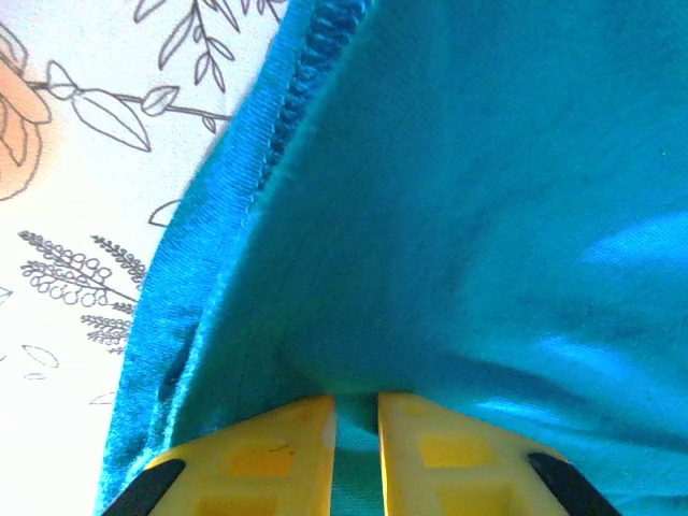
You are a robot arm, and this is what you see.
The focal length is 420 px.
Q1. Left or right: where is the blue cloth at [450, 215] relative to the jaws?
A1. right

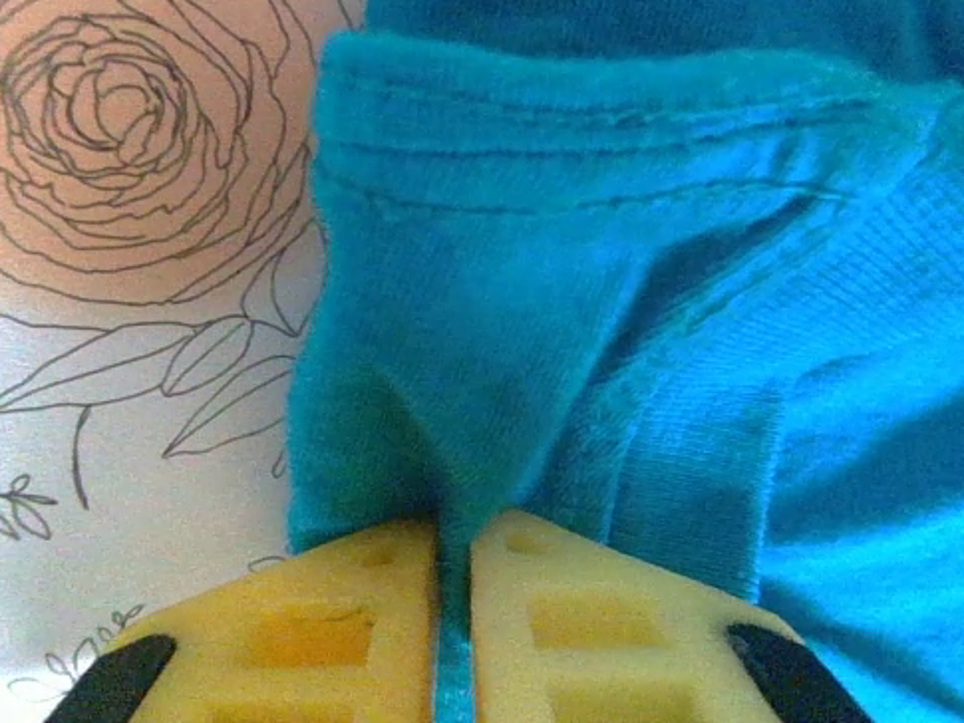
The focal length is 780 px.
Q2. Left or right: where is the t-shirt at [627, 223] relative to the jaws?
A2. right

